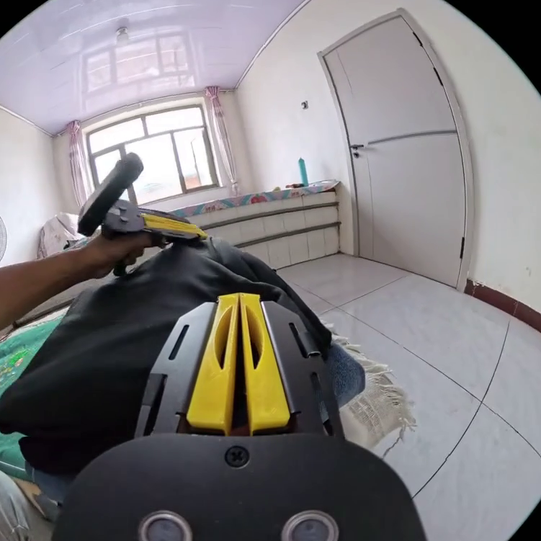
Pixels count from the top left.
(1) Is the spot at pixel [198, 179] further away from the camera than the spot at pixel [81, 203]?
Solution: yes
(2) need distance the spot at pixel [81, 203] to the spot at pixel [198, 179]
Tell me briefly.
Solution: Just about 2.13 m.
(3) Tell me how far into the scene the spot at pixel [195, 132] sits, measured from the camera. Tell me briefly.
Solution: Close to 3.18 m.
(4) So how far away from us is the spot at pixel [176, 152] in this picture? Tell me briefly.
Solution: The camera is 3.16 m from the spot at pixel [176, 152].
(5) What's the z-distance of the spot at pixel [184, 201] from the camera? Tell me briefly.
Solution: Roughly 3.40 m.
